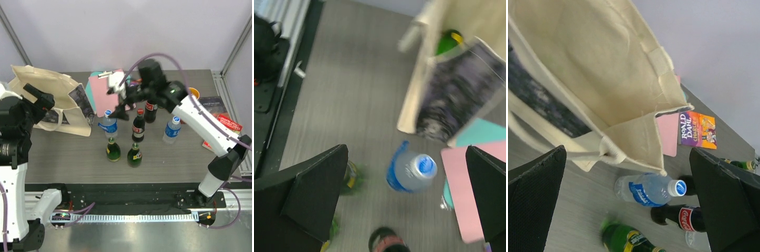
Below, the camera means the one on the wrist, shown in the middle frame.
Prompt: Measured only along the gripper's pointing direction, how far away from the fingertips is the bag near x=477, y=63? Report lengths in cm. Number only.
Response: 16.9

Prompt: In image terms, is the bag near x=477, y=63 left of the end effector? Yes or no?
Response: no

